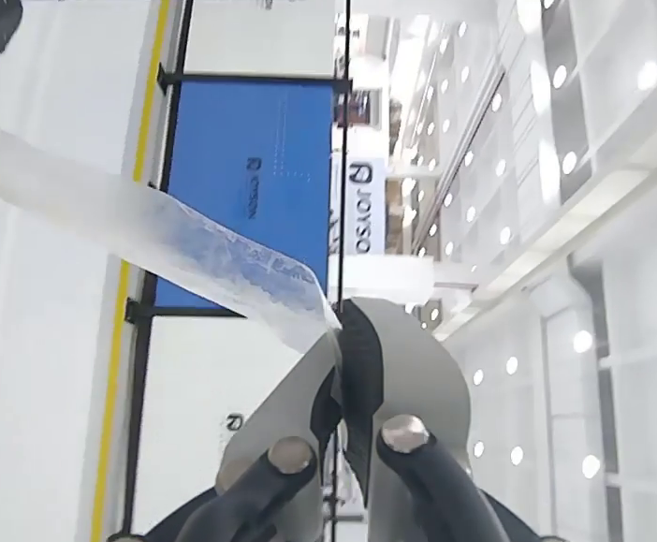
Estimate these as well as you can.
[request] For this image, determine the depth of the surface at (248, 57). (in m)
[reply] 2.706
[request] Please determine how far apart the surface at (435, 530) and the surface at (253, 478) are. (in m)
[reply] 0.032
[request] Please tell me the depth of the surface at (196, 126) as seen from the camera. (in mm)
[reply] 2513
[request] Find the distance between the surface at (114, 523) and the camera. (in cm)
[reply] 200.5
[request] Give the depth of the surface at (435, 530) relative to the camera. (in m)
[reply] 0.068
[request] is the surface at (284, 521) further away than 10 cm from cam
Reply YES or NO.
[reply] NO.
